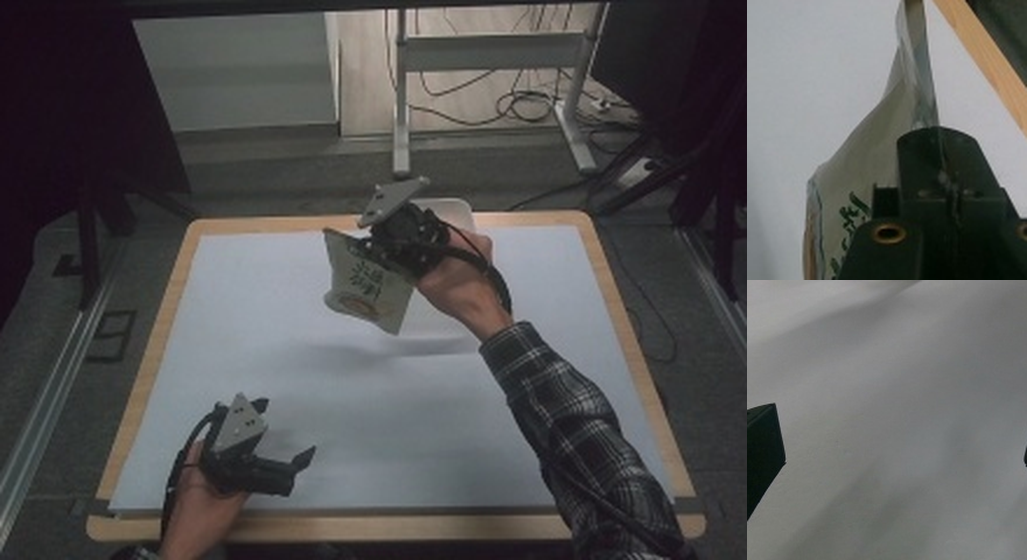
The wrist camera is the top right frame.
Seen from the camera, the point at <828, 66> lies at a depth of 15 inches.
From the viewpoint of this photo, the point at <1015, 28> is 64 inches away.
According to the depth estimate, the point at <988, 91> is 17 inches from the camera.
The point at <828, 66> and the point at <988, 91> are 6 inches apart.
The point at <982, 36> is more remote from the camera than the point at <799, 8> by 4 inches.
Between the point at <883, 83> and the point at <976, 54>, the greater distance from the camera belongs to the point at <976, 54>.
